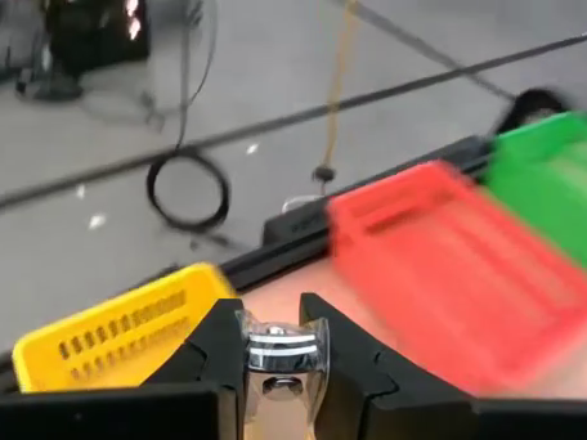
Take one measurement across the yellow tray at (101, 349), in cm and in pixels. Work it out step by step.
Actual size ≈ 11.3 cm
Edge pixels: (19, 385), (235, 295)
Apparent size = √((235 - 19)² + (385 - 295)²) = 234 px
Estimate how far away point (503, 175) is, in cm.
36.6
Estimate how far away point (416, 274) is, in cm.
31.7
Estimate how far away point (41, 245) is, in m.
1.385
